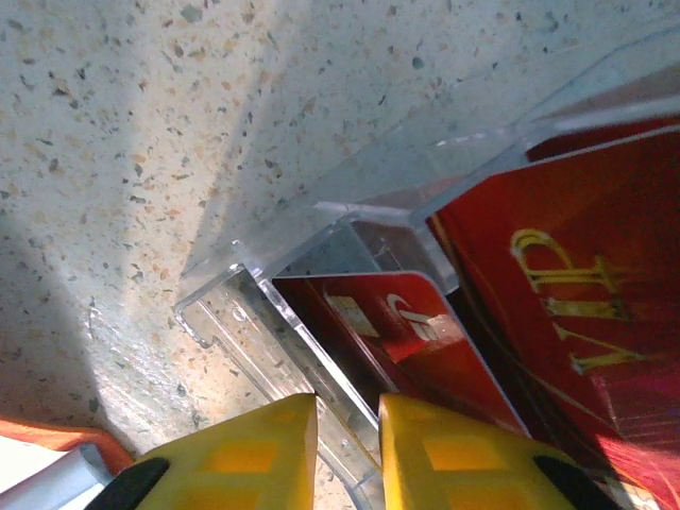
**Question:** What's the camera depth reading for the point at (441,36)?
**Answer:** about 0.120 metres

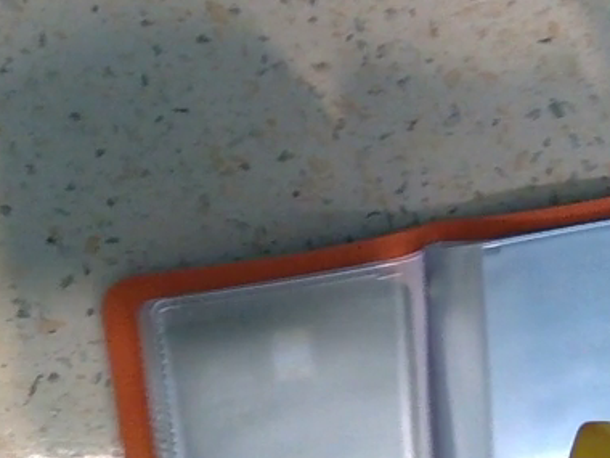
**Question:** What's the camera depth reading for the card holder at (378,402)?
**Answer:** about 0.141 metres

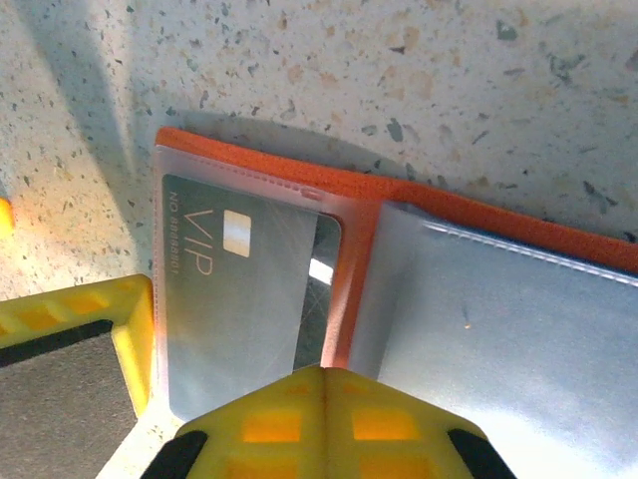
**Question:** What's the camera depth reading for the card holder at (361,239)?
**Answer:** about 0.085 metres

